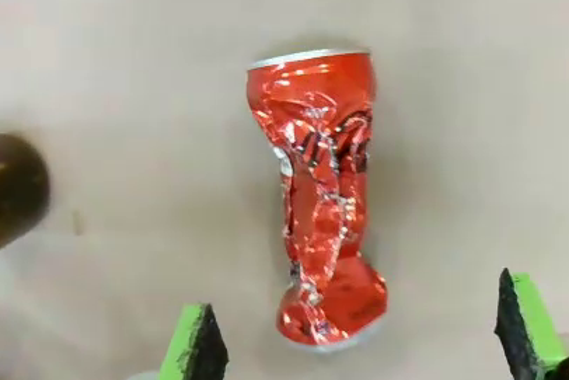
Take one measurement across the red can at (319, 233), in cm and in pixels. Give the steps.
Physical size ≈ 11.3 cm
Opposite edges: (309, 52), (326, 345)
Size in pixels = √((326 − 309)² + (345 − 52)²) = 293 px
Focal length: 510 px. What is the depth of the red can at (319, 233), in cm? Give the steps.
Depth = focal length × physical size / size in pixels = 510 × 11.3 / 293 = 19.7 cm
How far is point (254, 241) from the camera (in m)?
0.240
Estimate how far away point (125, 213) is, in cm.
23.6
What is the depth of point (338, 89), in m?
0.180
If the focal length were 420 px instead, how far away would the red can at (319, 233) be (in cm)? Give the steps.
Depth = focal length × physical size / size in pixels = 420 × 11.3 / 293 = 16.2 cm
